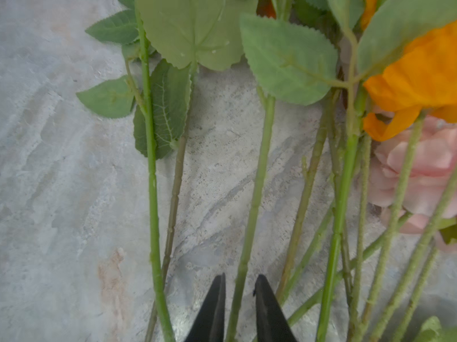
- Okay, and how long is the broad leaf at pixel <290, 55>, in mm? Answer in JSON.
- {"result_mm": 45}
- Depth of the carnation stem at pixel <431, 258> from the viewer, in mm? Answer in JSON.
- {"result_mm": 126}
